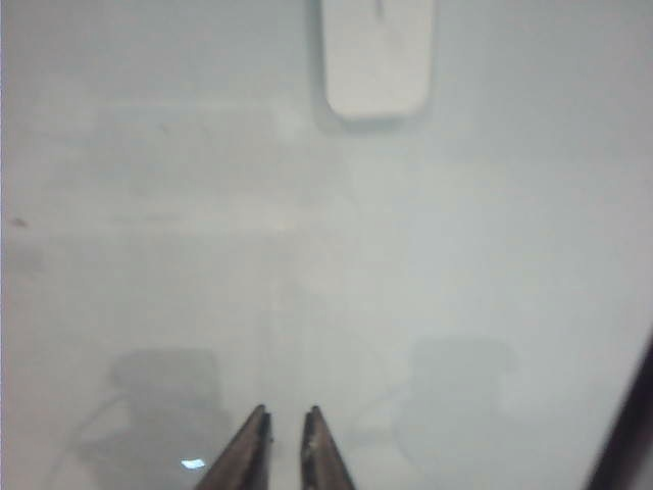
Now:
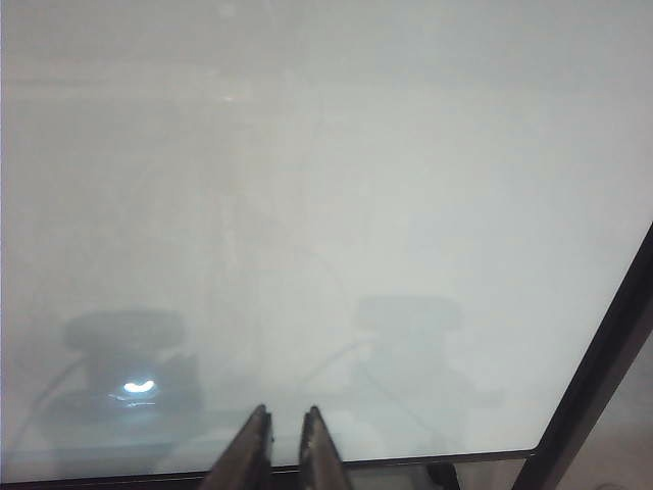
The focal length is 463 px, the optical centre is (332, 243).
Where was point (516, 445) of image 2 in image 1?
out of view
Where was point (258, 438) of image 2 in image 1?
on the gripper
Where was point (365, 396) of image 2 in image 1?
out of view
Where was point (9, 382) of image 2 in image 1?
out of view
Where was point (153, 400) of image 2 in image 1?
out of view
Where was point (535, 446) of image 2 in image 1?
out of view
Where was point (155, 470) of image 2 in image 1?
out of view
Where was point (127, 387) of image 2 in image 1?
out of view
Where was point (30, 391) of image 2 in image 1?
out of view
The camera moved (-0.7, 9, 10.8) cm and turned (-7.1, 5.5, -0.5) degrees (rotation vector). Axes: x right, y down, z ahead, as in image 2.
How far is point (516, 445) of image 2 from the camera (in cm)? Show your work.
Same point in image 1: out of view, so can't triangulate
Estimated depth ≈ 56.1 cm
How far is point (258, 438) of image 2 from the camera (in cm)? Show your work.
Same point in image 1: it moves with the camera, so can't triangulate
Estimated depth ≈ 7.9 cm
